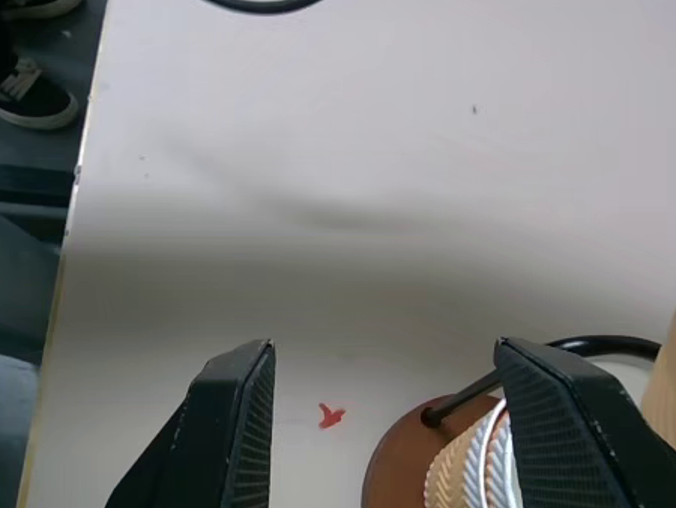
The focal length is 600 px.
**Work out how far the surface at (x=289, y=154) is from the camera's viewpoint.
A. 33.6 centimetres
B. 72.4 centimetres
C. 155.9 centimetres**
A. 33.6 centimetres

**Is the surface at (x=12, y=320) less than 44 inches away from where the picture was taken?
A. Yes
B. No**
A. Yes

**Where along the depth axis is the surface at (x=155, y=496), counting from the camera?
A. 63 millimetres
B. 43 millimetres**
A. 63 millimetres

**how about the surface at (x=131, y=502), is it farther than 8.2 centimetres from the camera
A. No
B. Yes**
A. No

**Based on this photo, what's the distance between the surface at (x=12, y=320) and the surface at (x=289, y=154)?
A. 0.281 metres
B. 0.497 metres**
A. 0.281 metres

